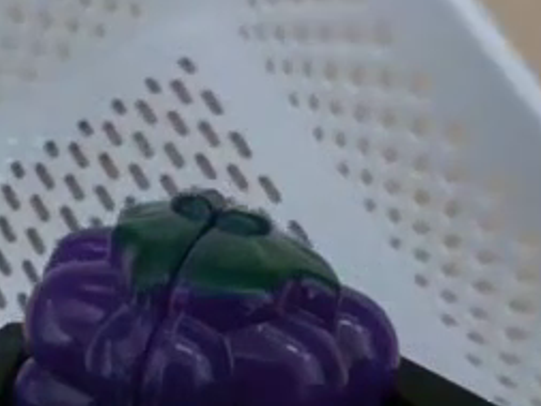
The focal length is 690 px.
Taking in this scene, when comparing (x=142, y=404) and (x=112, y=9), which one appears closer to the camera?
(x=142, y=404)

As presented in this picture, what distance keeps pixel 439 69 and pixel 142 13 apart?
88 mm

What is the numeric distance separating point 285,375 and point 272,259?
0.046ft

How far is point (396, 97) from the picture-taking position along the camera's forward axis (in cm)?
13.9

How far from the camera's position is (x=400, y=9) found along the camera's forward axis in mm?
122

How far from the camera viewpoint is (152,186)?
7.25 inches

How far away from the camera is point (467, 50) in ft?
0.373

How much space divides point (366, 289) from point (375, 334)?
0.099 m

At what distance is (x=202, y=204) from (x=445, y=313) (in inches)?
3.95

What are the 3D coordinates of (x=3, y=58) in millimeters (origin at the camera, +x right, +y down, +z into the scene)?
(-64, -35, 161)

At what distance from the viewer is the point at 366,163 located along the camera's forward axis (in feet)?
0.545

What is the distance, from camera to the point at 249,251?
0.082 m

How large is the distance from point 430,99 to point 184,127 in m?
0.079

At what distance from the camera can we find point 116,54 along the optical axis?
0.616ft

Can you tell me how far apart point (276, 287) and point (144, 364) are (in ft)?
0.057

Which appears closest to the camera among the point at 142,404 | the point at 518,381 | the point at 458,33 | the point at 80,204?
the point at 142,404

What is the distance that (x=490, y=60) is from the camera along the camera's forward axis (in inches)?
4.37

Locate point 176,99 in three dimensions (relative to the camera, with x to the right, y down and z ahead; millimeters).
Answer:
(-26, -28, 189)

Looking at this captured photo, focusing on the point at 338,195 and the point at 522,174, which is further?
the point at 338,195

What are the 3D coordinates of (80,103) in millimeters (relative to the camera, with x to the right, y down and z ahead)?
(-52, -27, 186)

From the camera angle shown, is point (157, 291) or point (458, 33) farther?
point (458, 33)

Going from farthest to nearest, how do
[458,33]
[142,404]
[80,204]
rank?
1. [80,204]
2. [458,33]
3. [142,404]

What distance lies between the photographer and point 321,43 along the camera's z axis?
0.152 m
